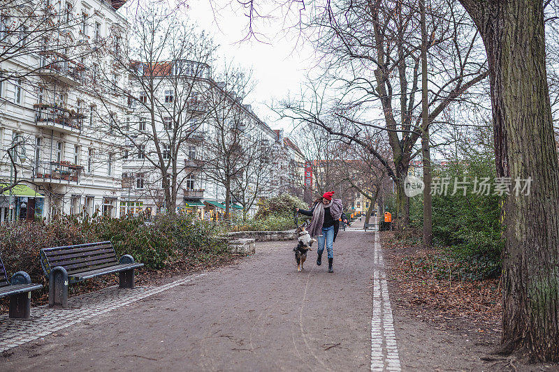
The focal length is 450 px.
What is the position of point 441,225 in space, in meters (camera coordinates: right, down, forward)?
(5.93, 1.44, 16.52)

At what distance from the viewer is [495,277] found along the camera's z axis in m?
8.36

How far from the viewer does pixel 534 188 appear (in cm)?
425

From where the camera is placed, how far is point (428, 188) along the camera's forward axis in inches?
613

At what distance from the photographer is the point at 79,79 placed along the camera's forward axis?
10.4 metres

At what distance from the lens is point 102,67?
18312 mm

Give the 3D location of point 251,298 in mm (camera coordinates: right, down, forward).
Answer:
(-454, 1852, 7410)

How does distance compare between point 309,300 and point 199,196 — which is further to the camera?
point 199,196

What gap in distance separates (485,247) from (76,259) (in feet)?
23.3

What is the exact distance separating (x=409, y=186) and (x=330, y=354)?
18.3 meters

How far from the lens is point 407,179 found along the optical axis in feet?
69.7

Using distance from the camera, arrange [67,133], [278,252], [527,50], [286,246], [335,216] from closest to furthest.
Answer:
[527,50], [335,216], [278,252], [286,246], [67,133]

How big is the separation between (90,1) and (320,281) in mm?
22134

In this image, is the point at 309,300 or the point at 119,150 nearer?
the point at 309,300

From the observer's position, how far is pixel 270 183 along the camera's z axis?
4134 centimetres

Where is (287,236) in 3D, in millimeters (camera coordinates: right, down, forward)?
(414, 2627, 23188)

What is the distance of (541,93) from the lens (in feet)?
14.3

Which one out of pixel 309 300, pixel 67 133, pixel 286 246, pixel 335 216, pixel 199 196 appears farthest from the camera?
pixel 199 196

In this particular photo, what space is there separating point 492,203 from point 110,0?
8931 millimetres

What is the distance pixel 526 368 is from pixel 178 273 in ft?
25.9

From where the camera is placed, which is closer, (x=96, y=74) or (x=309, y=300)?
(x=309, y=300)

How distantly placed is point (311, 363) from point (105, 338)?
2.41m

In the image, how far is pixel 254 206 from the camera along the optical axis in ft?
210
